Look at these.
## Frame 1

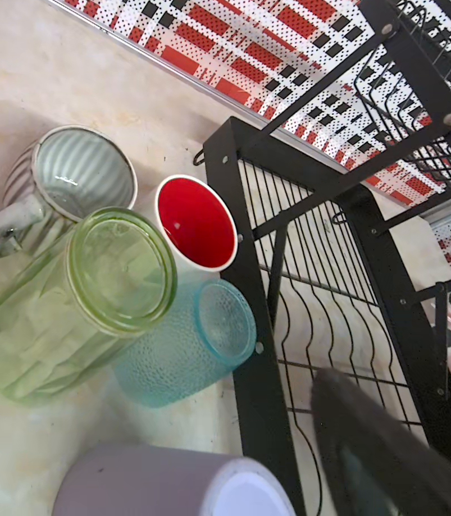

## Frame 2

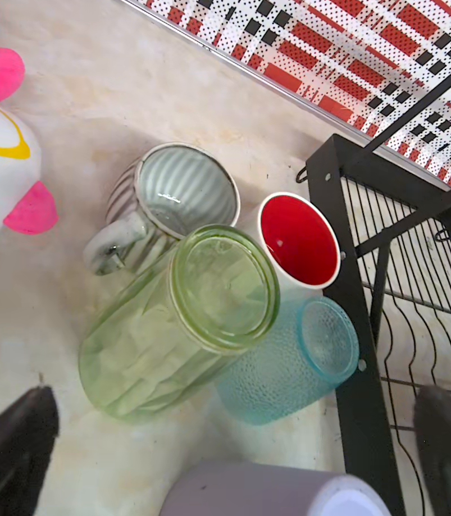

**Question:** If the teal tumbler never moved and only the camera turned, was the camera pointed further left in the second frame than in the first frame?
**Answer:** Yes

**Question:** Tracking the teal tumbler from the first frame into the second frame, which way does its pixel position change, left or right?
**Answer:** Right

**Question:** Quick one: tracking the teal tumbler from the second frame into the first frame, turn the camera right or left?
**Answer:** Left

